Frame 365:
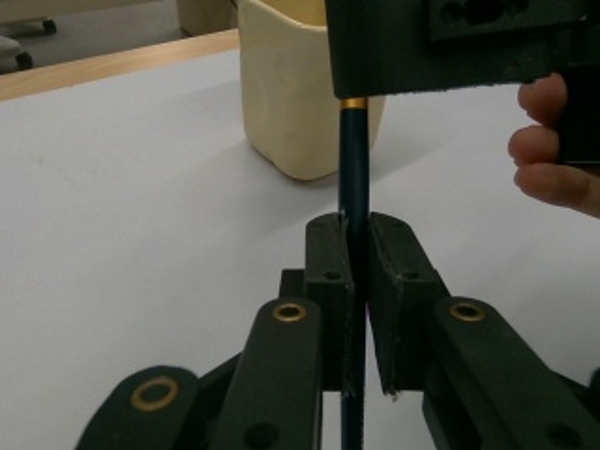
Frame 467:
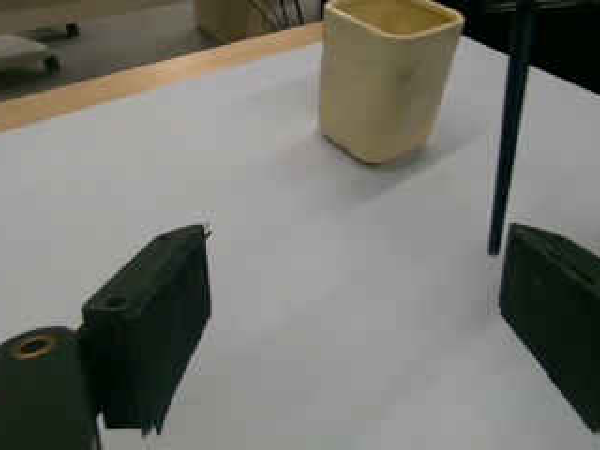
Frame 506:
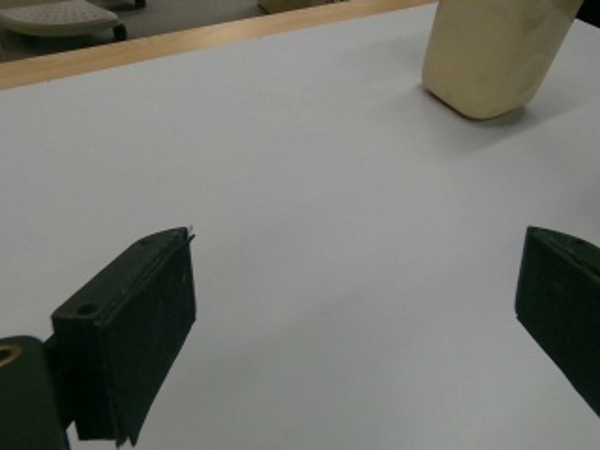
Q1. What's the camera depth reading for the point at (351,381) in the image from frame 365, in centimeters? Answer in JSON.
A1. {"estimate_cm": 8.8}

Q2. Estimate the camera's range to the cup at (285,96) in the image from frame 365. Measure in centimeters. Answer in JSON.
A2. {"estimate_cm": 24.5}

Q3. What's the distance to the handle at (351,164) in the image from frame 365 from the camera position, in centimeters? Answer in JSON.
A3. {"estimate_cm": 9.0}

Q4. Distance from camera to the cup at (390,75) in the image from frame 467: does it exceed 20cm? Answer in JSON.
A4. {"estimate": true}

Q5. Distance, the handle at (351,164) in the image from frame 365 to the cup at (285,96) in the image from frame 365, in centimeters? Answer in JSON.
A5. {"estimate_cm": 16.9}

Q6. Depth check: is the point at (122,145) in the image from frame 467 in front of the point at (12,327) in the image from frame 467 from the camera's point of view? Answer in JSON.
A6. {"estimate": false}

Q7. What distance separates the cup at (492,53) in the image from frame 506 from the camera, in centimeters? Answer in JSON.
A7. {"estimate_cm": 29.1}

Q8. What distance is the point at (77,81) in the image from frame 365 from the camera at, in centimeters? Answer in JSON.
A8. {"estimate_cm": 40.3}

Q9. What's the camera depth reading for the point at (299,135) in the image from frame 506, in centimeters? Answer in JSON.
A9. {"estimate_cm": 31.4}

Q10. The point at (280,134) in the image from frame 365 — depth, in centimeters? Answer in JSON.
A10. {"estimate_cm": 26.9}

